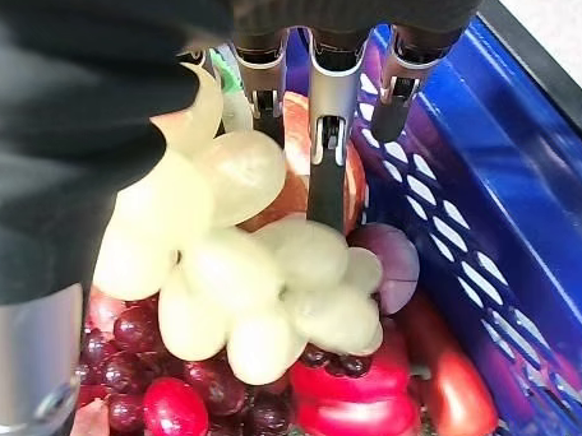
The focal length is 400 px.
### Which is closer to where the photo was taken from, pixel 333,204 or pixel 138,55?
pixel 138,55

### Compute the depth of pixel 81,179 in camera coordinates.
approximately 5.5 centimeters

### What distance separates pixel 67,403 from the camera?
approximately 7.5 centimeters

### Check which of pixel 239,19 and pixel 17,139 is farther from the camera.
pixel 239,19

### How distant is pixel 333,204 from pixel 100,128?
approximately 8.8 centimeters

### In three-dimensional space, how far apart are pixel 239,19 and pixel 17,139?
approximately 4.0 centimeters

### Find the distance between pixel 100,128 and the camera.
approximately 5.5 centimeters

